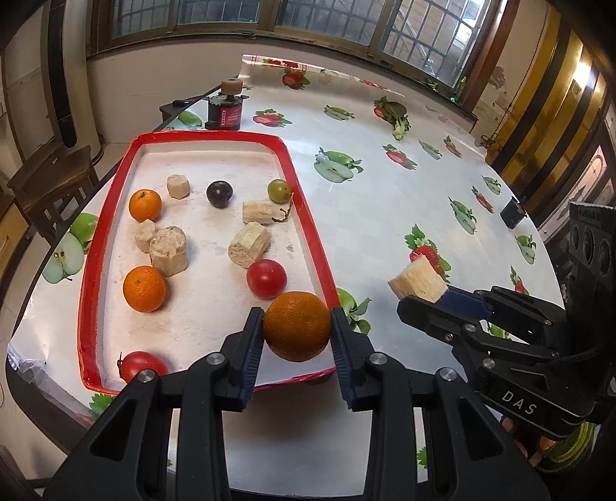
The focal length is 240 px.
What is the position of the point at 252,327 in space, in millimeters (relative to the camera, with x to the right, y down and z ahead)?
(-19, 33, 100)

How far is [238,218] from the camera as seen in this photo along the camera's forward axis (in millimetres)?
239

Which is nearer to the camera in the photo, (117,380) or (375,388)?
(375,388)

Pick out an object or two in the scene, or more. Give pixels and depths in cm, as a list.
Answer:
- red tomato [266, 278]: 17.9 cm
- red label [225, 110]: 30.9 cm
- round orange citrus fruit [297, 326]: 10.2 cm
- green grape [279, 191]: 25.1 cm
- red-rimmed white rectangular tray [308, 216]: 23.0 cm
- dark plum [219, 194]: 22.7 cm

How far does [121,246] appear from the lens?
18.5 centimetres

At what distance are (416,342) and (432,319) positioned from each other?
0.11m

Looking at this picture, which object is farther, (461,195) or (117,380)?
(461,195)

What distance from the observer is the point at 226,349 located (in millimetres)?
87

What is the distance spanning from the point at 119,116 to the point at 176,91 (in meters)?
0.60

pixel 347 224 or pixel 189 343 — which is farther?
pixel 347 224

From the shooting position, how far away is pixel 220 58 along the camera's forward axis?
3.272 feet

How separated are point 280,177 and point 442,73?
1.64 m

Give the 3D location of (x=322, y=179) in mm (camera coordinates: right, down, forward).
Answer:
(36, -102, 317)

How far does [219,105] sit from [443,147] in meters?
0.64

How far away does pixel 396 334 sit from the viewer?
0.20 m

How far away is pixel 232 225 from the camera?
232 mm

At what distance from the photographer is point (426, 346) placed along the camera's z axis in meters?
0.20

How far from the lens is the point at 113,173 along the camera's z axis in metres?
0.23
